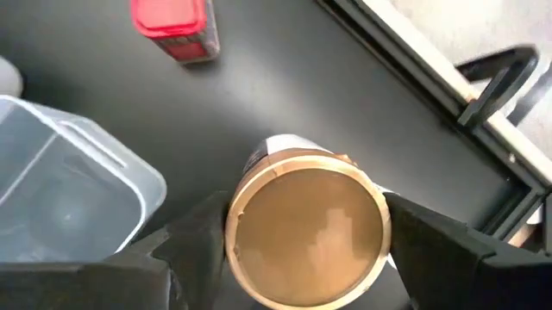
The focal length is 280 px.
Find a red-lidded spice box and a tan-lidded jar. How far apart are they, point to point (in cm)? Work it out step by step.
Red-lidded spice box: at (173, 21), depth: about 19.4 cm
Tan-lidded jar: at (309, 223), depth: about 9.1 cm
Offset in the image plane: about 14.3 cm
Depth offset = 19.4 - 9.1 = 10.3 cm
Straight-line distance = sqrt(offset in the image plane^2 + depth offset^2) = sqrt(14.3^2 + 10.3^2) = 17.6 cm
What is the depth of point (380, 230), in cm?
9.2
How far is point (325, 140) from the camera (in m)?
0.290
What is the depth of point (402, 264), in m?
0.091
